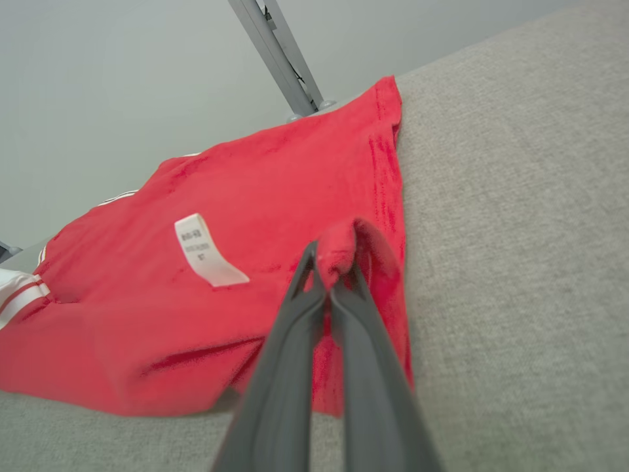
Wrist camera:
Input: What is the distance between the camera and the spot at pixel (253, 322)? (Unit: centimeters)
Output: about 14.7 centimeters
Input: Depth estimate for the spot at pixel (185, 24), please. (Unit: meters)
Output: about 0.509 meters
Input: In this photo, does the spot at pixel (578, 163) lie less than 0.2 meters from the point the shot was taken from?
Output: yes
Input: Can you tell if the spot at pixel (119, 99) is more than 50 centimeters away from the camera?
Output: yes
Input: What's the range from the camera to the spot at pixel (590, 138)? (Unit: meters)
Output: about 0.145 meters
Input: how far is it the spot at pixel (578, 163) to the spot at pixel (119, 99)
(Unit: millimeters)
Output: about 717 millimeters
